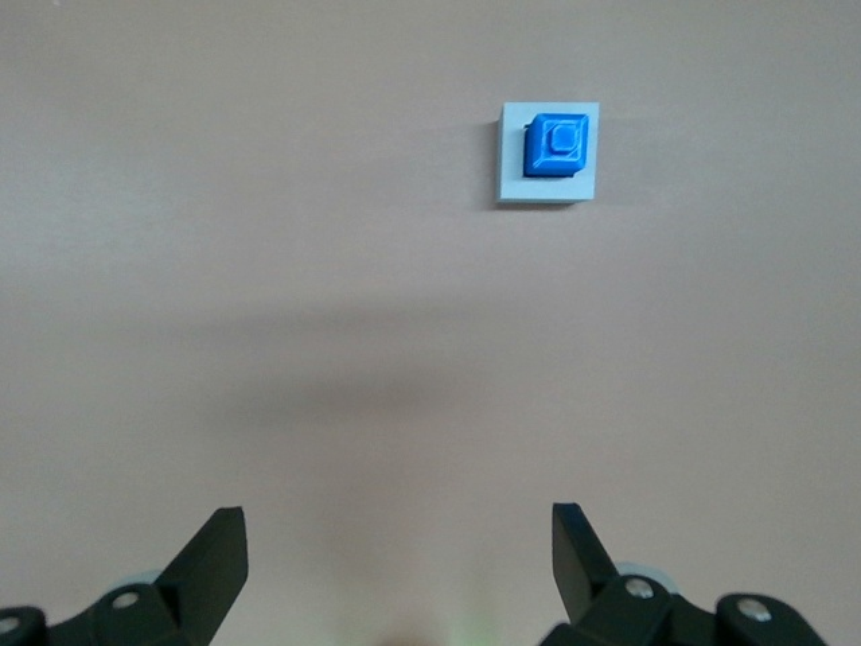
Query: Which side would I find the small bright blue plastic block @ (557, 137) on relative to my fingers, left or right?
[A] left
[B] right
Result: [B]
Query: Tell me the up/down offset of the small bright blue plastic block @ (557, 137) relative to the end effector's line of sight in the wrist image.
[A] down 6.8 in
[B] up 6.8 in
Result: [B]
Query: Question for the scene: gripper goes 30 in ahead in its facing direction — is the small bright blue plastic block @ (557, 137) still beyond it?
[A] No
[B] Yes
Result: [A]
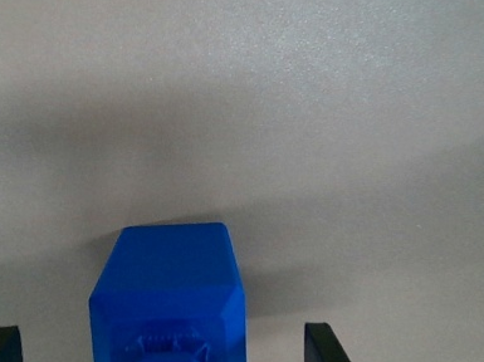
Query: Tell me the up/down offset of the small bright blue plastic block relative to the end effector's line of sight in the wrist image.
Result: Up 0.5 in
